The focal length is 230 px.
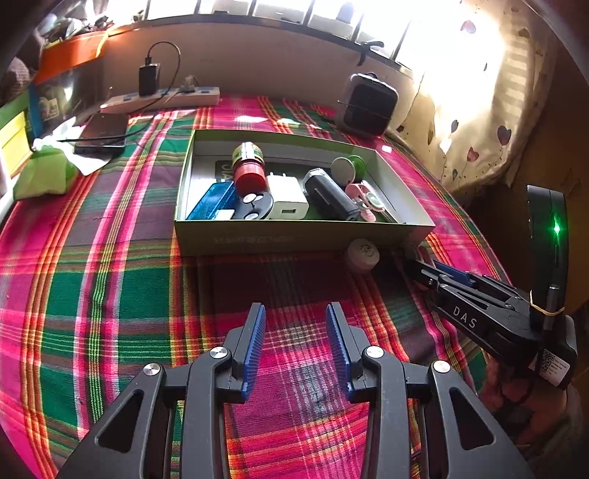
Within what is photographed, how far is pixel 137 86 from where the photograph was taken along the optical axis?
1.189 feet

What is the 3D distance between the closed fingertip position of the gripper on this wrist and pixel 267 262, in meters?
0.049

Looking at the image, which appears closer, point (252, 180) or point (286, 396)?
point (286, 396)

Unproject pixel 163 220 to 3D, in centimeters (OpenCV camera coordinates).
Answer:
(-10.7, -2.4, 16.5)

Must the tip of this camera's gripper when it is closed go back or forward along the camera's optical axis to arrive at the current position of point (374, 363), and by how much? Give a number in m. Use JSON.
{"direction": "back", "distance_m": 0.059}

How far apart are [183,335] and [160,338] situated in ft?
0.050

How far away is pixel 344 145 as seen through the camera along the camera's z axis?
27.0 cm

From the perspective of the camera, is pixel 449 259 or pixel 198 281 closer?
pixel 198 281

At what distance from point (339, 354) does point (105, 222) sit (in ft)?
0.669

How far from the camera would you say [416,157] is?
511 millimetres

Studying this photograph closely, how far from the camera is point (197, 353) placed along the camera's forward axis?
0.114 m

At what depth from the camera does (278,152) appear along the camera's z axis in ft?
0.834

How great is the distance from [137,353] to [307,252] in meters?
0.146

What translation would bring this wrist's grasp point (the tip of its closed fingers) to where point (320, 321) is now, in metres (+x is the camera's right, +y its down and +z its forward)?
(0.018, 0.014, 0.019)

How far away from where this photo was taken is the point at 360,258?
0.170 m

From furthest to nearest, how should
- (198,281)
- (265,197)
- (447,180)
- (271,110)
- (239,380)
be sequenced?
1. (447,180)
2. (271,110)
3. (265,197)
4. (198,281)
5. (239,380)

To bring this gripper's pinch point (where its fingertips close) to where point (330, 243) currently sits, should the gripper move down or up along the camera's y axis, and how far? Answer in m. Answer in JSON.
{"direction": "up", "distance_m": 0.041}

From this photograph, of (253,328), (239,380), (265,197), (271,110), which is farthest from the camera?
(271,110)

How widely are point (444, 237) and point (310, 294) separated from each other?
0.762 feet

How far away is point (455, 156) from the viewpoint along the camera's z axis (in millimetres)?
501

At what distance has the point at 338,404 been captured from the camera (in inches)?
4.50

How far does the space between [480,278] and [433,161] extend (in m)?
0.534

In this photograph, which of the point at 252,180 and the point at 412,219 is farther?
the point at 412,219

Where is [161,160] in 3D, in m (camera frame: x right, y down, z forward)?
(-0.149, -0.101, 0.210)

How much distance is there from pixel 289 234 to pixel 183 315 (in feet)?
0.296

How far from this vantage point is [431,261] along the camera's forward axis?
197 millimetres

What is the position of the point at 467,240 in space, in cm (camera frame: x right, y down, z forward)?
(28.0, -1.6, 28.8)
